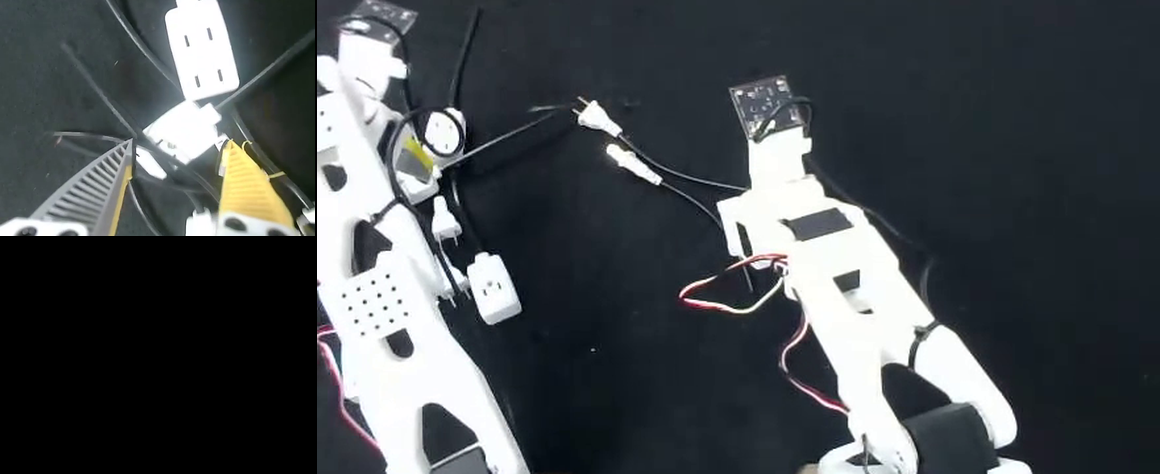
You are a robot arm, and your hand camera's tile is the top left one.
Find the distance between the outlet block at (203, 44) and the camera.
5.4 inches
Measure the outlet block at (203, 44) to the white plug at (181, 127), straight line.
1.9 inches
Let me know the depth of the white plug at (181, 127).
5.4 inches
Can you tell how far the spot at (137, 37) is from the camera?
5.7 inches
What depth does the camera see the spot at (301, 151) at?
5.7 inches
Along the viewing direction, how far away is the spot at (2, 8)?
6.1 inches
